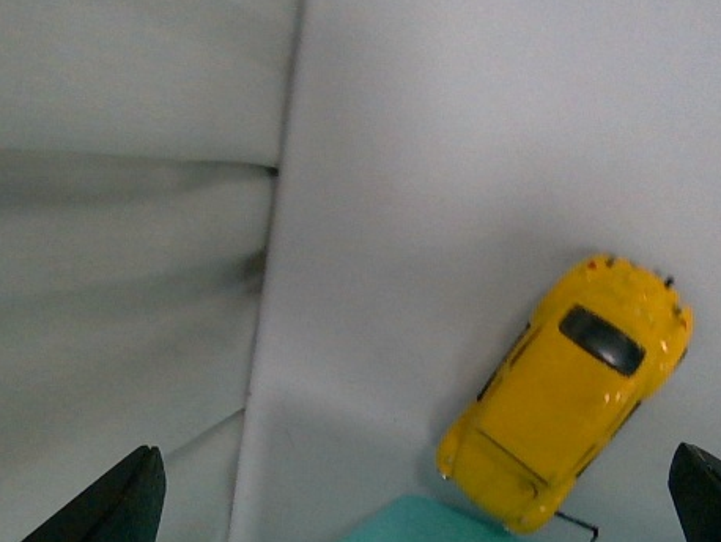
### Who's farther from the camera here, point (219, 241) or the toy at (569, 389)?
Point (219, 241)

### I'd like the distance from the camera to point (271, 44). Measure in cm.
~24.7 cm

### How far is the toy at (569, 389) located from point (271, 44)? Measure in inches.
~6.6 in

